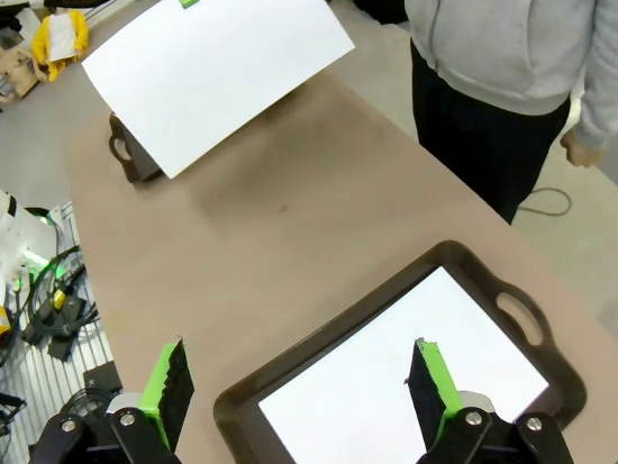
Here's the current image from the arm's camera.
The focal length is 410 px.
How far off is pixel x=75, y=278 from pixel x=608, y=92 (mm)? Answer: The distance separating pixel x=608, y=92 and pixel x=75, y=278 is roughly 1096 millimetres.
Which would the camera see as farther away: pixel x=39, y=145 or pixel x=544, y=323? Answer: Of pixel x=39, y=145 and pixel x=544, y=323, the more distant from the viewpoint is pixel x=39, y=145.
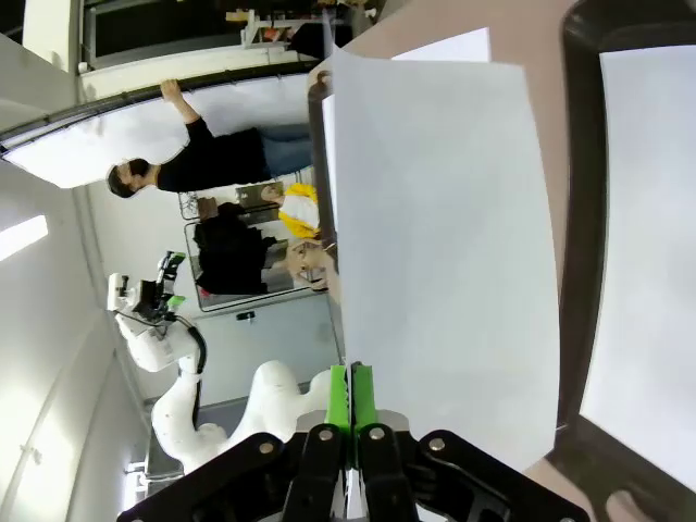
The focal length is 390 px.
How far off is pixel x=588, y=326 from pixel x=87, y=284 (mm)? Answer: The distance separating pixel x=87, y=284 and pixel x=588, y=326 is roughly 4381 millimetres.
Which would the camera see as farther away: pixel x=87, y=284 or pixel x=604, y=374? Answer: Of pixel x=87, y=284 and pixel x=604, y=374, the more distant from the viewpoint is pixel x=87, y=284.
